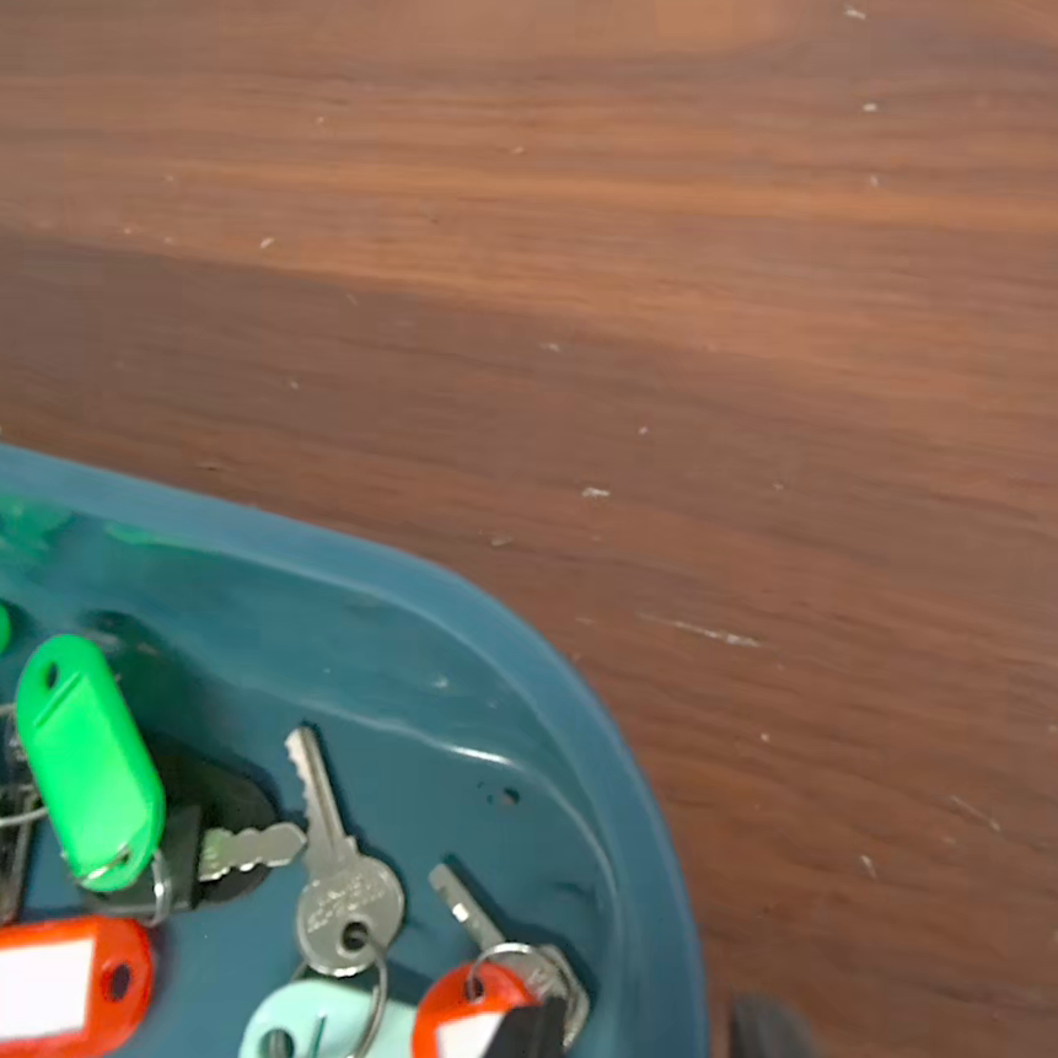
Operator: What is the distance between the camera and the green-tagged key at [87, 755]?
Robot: 5.9 inches.
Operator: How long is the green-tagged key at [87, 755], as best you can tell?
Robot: 1.7 inches.
